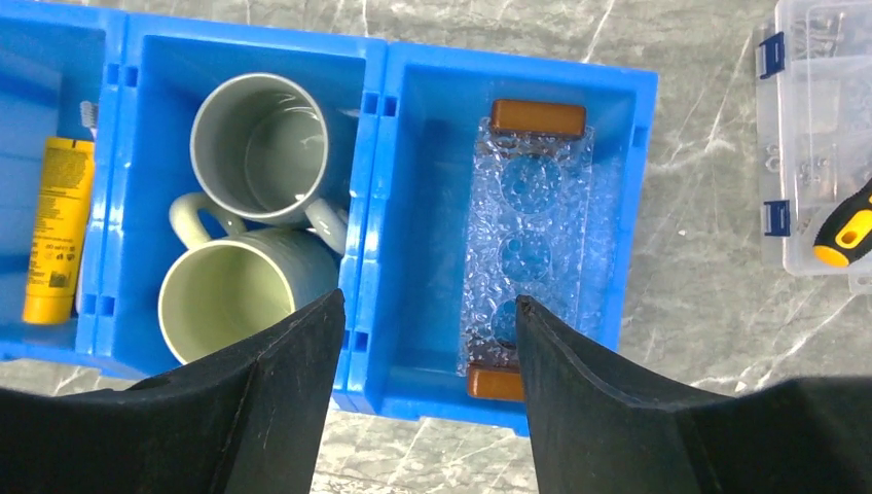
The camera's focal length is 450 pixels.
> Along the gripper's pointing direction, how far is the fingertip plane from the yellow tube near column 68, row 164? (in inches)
7.8 in
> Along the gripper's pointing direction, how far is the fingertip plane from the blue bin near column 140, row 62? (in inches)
6.4 in
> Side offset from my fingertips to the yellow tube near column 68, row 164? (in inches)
11.8 in left
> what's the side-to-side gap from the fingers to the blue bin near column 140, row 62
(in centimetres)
17.1 cm left
